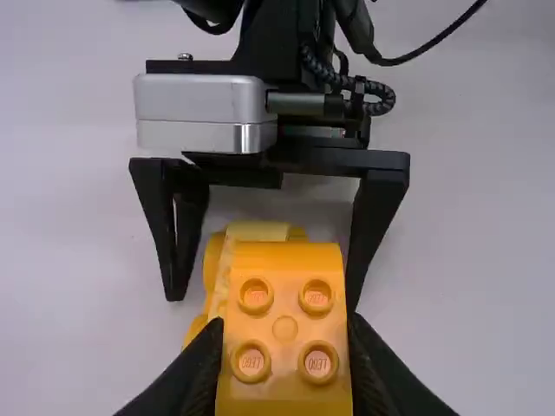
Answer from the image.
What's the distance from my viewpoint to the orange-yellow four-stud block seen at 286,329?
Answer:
8.5 centimetres
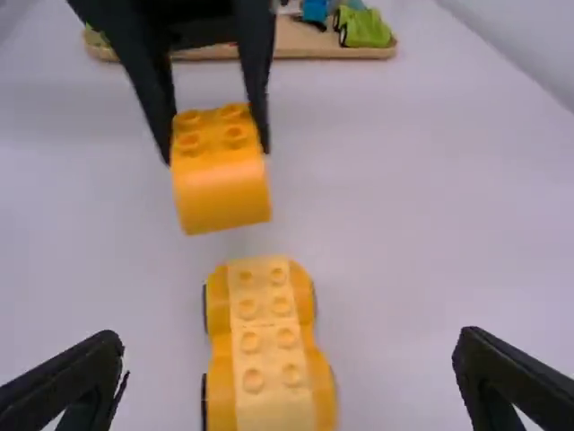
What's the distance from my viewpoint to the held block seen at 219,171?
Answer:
11.9 centimetres
